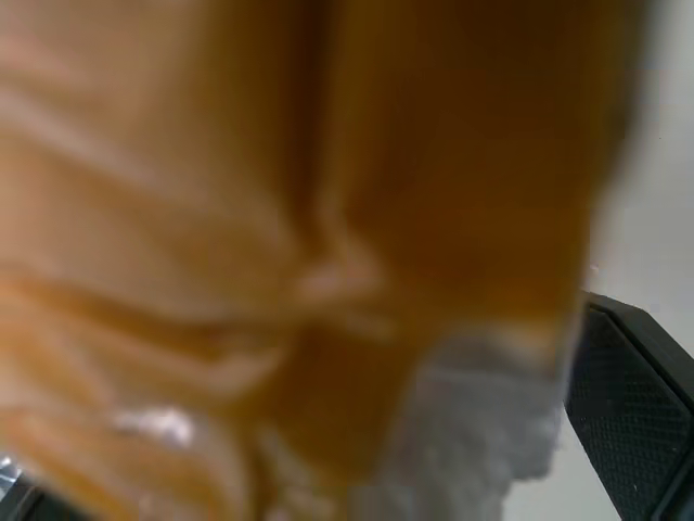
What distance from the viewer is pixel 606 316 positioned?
7.4 cm

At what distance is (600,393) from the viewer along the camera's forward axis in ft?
0.24

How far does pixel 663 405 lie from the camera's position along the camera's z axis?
71 mm

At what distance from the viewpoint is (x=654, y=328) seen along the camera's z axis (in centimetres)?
7.2

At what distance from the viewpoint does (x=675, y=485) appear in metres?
0.06
